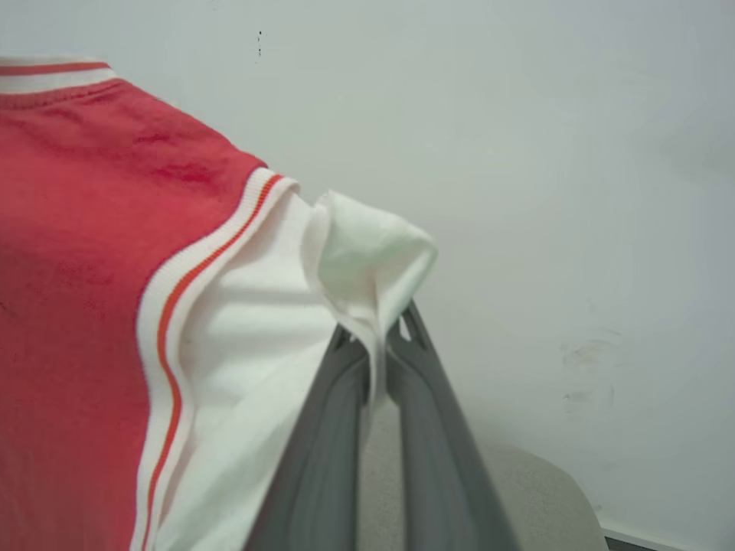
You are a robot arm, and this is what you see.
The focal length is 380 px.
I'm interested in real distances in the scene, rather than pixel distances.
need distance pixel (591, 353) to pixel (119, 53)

38.5in.

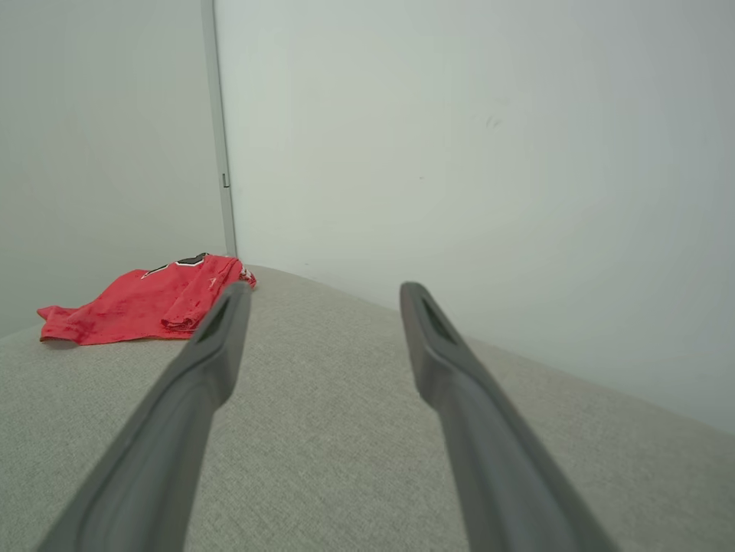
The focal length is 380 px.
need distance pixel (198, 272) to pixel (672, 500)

19.9in.

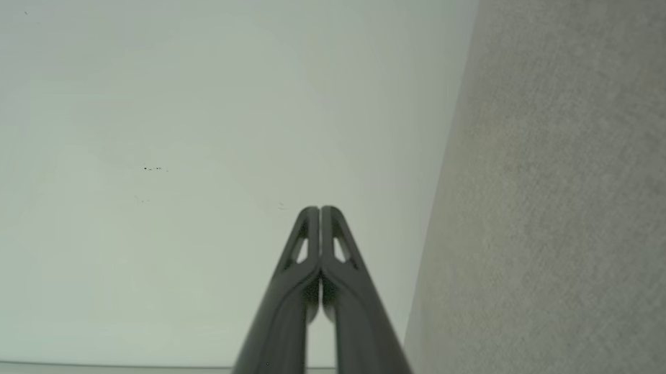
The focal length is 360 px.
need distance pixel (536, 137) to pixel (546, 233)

2.3in.

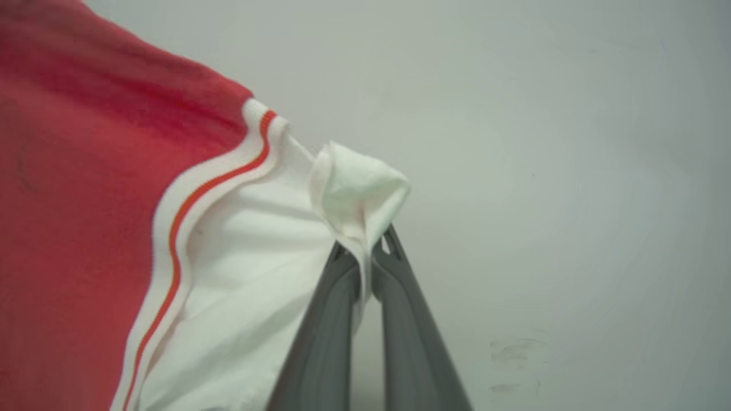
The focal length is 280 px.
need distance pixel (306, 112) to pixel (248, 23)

4.8in.

